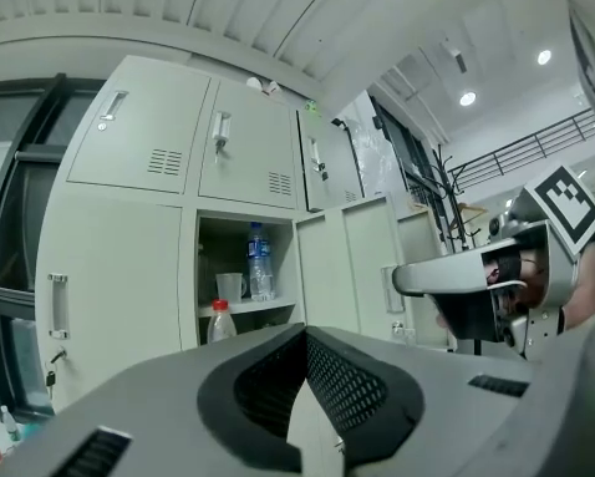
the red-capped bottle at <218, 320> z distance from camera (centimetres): 36.3
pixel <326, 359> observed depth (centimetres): 8.0
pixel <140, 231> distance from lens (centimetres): 29.5
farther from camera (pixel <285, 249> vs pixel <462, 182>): pixel <462, 182>
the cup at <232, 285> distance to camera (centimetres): 45.3
